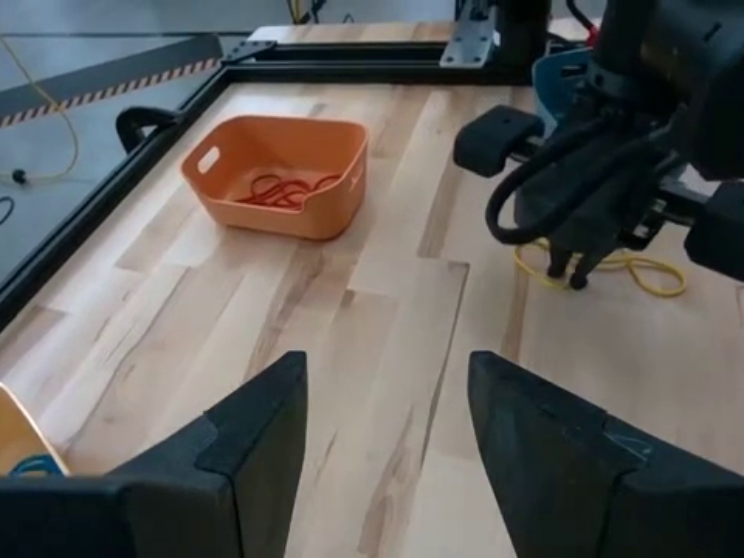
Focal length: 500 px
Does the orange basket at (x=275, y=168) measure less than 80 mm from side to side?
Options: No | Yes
No
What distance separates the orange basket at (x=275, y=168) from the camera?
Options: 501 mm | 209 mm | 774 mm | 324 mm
501 mm
